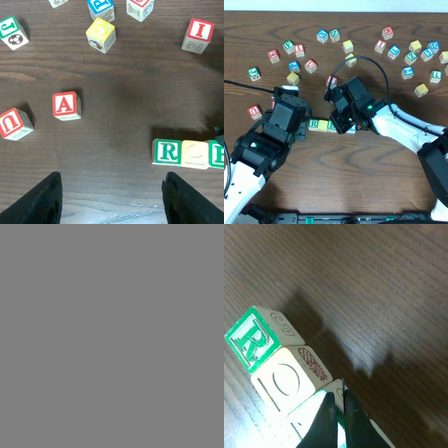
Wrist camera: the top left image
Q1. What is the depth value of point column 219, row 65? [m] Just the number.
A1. 0.283

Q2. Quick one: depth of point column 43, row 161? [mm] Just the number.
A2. 271

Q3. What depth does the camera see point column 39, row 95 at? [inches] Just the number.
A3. 11.5

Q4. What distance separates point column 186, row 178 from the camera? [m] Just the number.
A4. 0.252

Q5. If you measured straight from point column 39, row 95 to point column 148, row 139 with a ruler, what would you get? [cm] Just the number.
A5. 16.6

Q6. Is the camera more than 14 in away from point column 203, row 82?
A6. no

